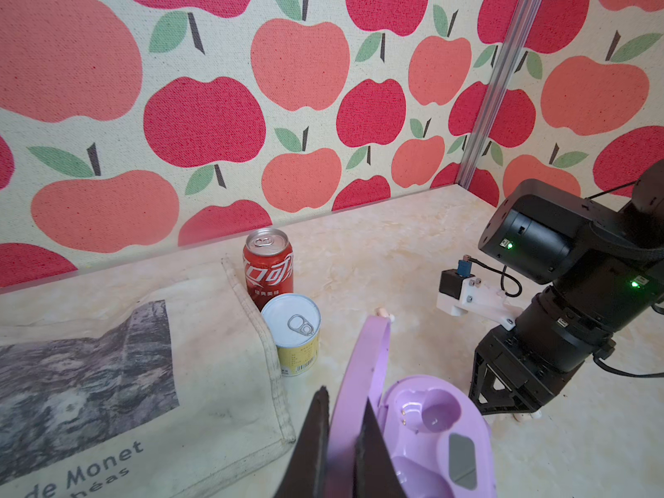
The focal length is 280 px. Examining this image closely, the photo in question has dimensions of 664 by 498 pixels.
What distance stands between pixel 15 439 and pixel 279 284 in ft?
0.801

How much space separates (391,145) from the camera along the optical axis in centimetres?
68.0

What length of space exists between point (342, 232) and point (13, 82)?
50.2 cm

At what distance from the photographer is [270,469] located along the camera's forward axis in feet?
0.928

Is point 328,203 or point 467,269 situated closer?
point 467,269

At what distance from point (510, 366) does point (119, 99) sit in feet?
1.849

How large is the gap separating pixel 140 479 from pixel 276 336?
0.153m

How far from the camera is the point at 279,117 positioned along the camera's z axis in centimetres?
51.7

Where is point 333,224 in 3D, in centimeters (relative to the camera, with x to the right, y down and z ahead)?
(0.4, -5.1, 61.2)

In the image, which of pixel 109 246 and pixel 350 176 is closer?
pixel 109 246

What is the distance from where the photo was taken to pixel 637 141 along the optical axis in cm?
52.3

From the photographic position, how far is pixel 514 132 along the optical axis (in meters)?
0.718

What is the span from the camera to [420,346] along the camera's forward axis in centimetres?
40.0

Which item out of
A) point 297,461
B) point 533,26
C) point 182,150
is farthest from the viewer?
point 533,26

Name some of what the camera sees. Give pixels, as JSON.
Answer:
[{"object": "open purple charging case", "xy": [433, 435]}]

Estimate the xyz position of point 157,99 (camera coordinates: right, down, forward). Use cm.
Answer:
(-25.8, -20.7, 41.6)

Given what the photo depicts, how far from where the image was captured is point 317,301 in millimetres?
446

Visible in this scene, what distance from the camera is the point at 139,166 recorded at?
450 mm
